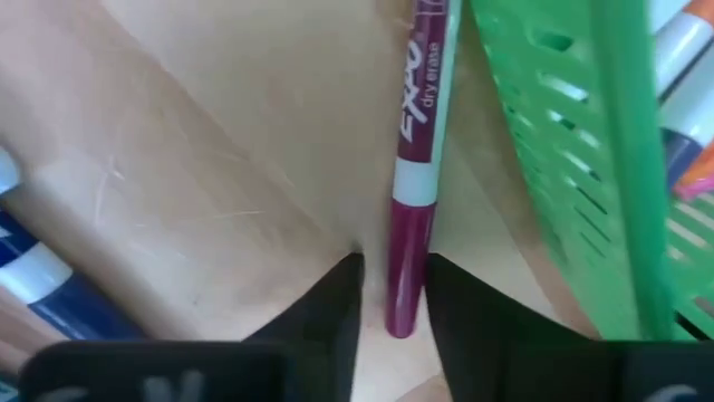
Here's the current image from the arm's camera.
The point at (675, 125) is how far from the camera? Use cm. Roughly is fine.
About 8 centimeters
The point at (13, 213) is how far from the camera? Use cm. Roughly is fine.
About 8 centimeters
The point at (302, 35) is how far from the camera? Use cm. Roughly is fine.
About 8 centimeters
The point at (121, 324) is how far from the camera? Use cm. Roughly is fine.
About 10 centimeters
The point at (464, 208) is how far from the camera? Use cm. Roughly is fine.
About 10 centimeters
